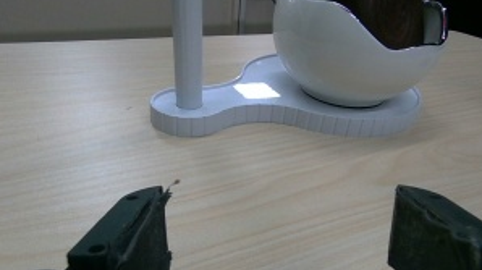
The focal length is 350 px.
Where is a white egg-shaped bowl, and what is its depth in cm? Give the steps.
Position in the image: (353, 73)
Opposite edges: (275, 40), (438, 59)
Size in the image = √((438 - 275)² + (59 - 40)²) = 164 px
Actual size ≈ 12.0 cm
Depth = focal length × actual size / size in the image = 350 × 12.0 / 164 = 25.6 cm
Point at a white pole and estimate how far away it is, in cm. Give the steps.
Position in the image: (188, 65)
Opposite edges: (173, 49), (201, 49)
Size in the image = 201 - 173 = 28 px
Actual size ≈ 1.9 cm
Depth = focal length × actual size / size in the image = 350 × 1.9 / 28 = 23.8 cm
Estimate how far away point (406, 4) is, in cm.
26.6
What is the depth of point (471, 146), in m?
0.291
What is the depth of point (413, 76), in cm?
25.7
